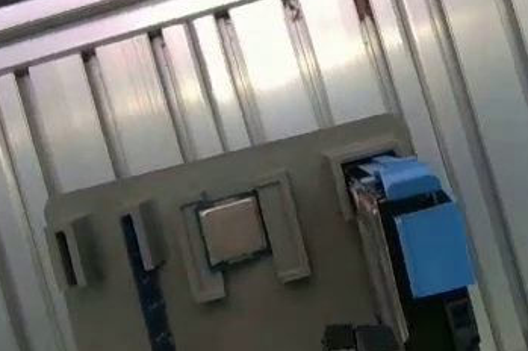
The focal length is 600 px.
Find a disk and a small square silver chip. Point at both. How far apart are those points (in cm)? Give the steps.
Disk: at (419, 233), depth ≈ 18.6 cm
Small square silver chip: at (233, 230), depth ≈ 32.5 cm
Offset across the image ≈ 8.1 cm
Depth offset = 32.5 - 18.6 = 13.9 cm
Distance = √(offset across the image² + depth offset²) = √(8.1² + 13.9²) = 16.1 cm
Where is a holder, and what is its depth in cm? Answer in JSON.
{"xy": [262, 333], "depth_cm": 33.2}
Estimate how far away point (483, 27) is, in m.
0.35
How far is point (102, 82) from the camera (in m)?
0.35
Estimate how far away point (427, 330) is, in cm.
19.0
